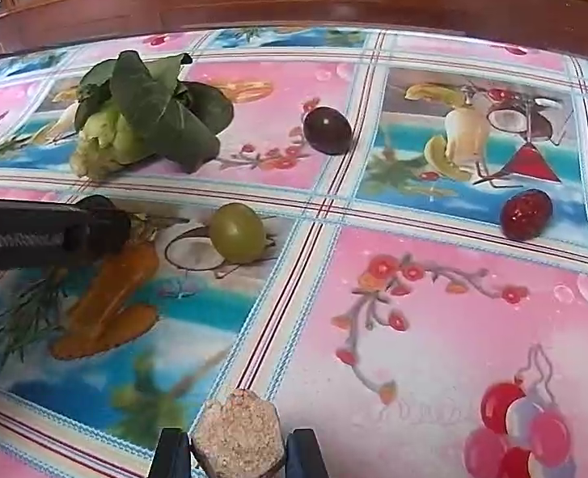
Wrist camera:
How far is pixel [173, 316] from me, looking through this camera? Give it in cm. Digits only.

19.3

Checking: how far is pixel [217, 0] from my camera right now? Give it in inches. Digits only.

42.9

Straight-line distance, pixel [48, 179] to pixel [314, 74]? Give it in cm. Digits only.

18.8

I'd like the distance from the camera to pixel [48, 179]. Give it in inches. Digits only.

11.4

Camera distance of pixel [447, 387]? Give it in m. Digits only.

0.160

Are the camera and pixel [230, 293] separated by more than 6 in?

yes

